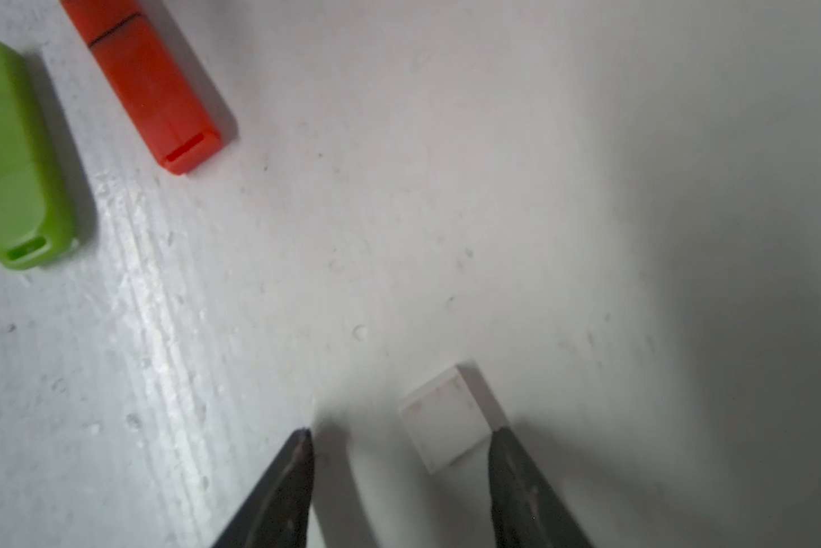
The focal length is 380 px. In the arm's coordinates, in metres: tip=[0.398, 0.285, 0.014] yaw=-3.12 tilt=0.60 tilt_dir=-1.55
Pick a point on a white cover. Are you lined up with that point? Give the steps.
White cover: pixel (447, 415)
Where the gripper would land if lowered straight down: (402, 449)
Offset right in the image ≈ 0.012 m
Offset up in the image ≈ 0.009 m
Image right, in the arm's axes = (cos(yaw), sin(yaw)) = (cos(-3.12), sin(-3.12)) = (-1.000, -0.022)
Image up, in the arm's axes = (-sin(yaw), cos(yaw)) = (0.022, -1.000)
Move = offset right * image right + offset up * image up = 0.012 * (-1.000, -0.022) + 0.009 * (0.022, -1.000) = (-0.012, -0.009) m
Target = tip + move = (0.398, 0.285) + (-0.012, -0.009) = (0.386, 0.276) m
Length of the move = sqrt((-0.012)^2 + (-0.009)^2) = 0.015 m
Lined up (within 0.02 m)? 0.015 < 0.02, so yes
